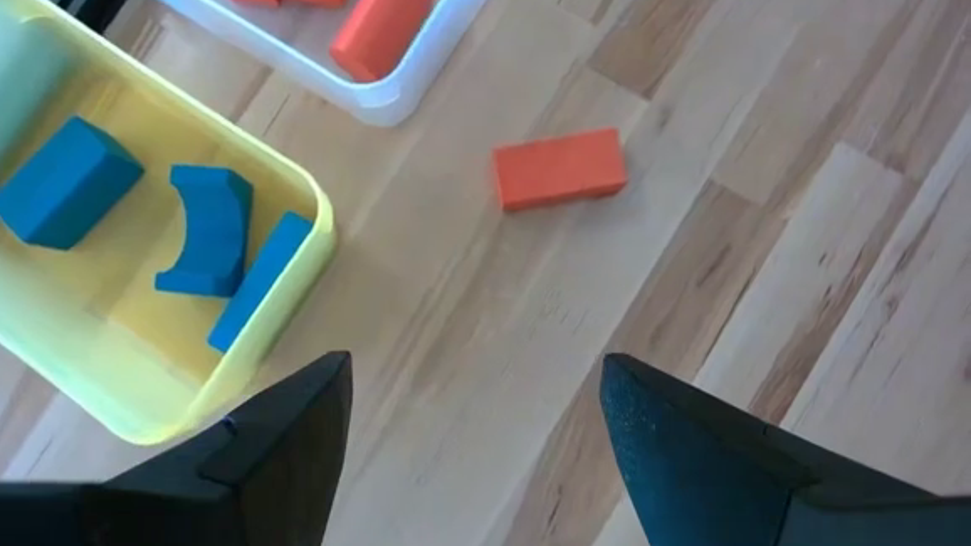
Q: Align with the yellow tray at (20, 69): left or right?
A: left
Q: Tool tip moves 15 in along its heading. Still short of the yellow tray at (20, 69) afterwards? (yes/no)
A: no
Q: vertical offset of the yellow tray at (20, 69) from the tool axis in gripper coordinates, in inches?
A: up: 2.6 in
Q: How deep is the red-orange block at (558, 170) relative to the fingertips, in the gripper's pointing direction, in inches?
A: 6.5 in
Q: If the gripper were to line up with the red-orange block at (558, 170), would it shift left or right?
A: right
